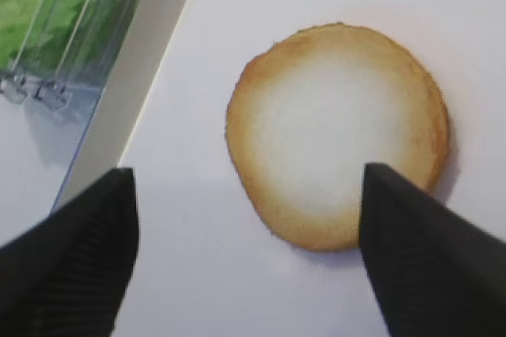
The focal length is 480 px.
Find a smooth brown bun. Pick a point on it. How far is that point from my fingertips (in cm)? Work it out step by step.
Where the fingertips would meet: pixel (246, 218), depth ~ 12.1 cm
Smooth brown bun: pixel (336, 99), depth ~ 18.9 cm
Forward = object depth - fingertip depth = 18.9 - 12.1 = 6.8 cm
Right of the fingertips ~ 3.6 cm
Down from the fingertips ~ -3.1 cm
Straight-line distance = sqrt(forward**2 + right**2 + down**2) = sqrt(6.8**2 + 3.6**2 + (-3.1)**2) = 8.3 cm
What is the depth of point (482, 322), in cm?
6.5
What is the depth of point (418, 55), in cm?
20.1
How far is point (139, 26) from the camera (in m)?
0.256
